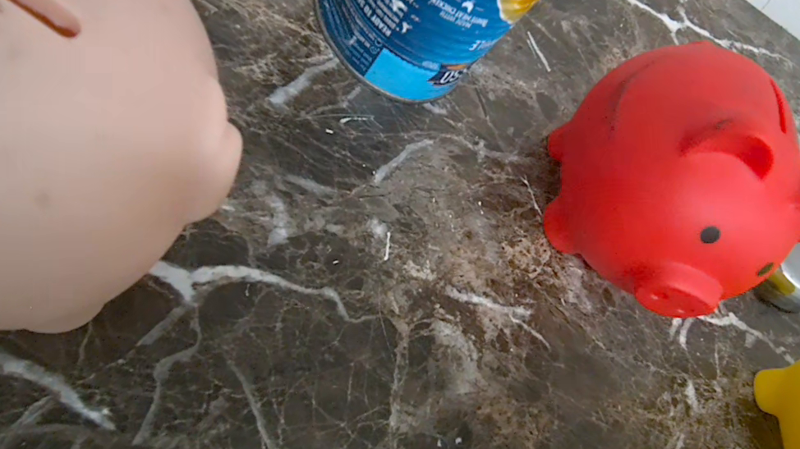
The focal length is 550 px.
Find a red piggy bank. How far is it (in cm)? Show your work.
Pixel: (692, 198)
Edge pixels: (604, 78), (751, 287)
Span in the image = √((751 − 604)² + (287 − 78)²) = 256 px
Real span ≈ 10.7 cm
Depth = focal length × real span ÷ span in the image = 550 × 10.7 ÷ 256 = 23.0 cm
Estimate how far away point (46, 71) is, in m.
0.098
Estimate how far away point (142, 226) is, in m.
0.123
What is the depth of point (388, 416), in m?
0.213
